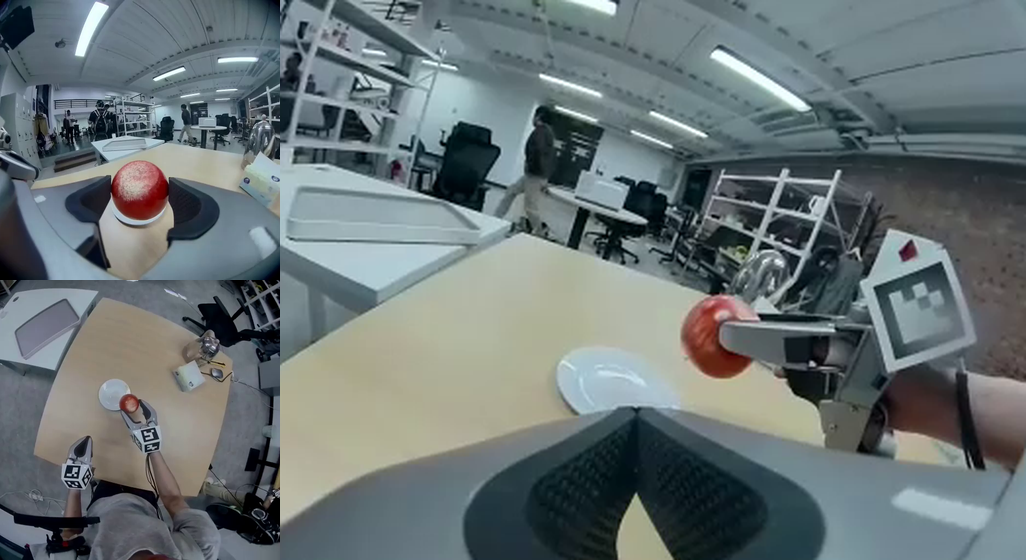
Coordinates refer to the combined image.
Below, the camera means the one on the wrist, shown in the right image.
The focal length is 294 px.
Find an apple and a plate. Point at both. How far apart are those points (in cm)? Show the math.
Apple: at (714, 336), depth: about 25.3 cm
Plate: at (610, 379), depth: about 34.4 cm
Offset in the image plane: about 12.4 cm
Depth offset = 34.4 - 25.3 = 9.1 cm
Straight-line distance = sqrt(offset in the image plane^2 + depth offset^2) = sqrt(12.4^2 + 9.1^2) = 15.4 cm
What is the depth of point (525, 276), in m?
0.568
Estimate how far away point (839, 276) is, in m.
2.447
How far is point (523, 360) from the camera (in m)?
0.333
